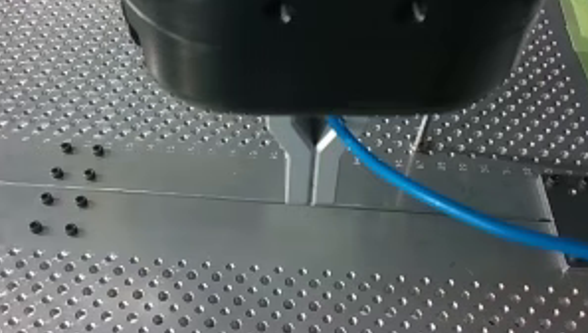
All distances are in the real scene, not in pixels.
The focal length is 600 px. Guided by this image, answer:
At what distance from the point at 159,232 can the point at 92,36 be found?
285 millimetres

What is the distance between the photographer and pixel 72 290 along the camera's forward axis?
47.3 centimetres

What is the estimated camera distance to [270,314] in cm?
47.1

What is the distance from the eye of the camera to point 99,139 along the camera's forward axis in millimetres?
576

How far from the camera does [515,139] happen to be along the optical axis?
606 mm

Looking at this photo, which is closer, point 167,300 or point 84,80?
point 167,300

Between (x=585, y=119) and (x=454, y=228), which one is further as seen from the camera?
(x=585, y=119)

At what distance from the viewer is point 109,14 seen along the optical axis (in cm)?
70.1

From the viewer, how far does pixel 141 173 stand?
1.813 ft

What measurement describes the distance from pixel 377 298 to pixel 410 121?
0.671ft

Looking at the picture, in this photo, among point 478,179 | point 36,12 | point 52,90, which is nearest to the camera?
point 478,179

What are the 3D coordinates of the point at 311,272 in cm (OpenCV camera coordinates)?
(1.5, 8.7, 49.7)

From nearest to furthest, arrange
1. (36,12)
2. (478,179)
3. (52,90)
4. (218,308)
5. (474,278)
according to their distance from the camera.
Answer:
1. (218,308)
2. (474,278)
3. (478,179)
4. (52,90)
5. (36,12)

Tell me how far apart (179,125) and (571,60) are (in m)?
0.44

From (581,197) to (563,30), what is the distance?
0.26m

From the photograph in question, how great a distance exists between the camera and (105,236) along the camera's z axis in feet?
1.66

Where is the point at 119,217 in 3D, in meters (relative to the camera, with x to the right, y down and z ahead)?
(-0.152, 0.044, 0.520)

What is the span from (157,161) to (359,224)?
0.20 metres

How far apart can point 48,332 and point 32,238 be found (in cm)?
8.9

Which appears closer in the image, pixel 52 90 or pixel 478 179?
pixel 478 179

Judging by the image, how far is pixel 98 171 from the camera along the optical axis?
551 millimetres

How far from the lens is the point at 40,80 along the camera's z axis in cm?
62.4

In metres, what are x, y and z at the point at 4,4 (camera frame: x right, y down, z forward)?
(-0.344, -0.192, 0.703)
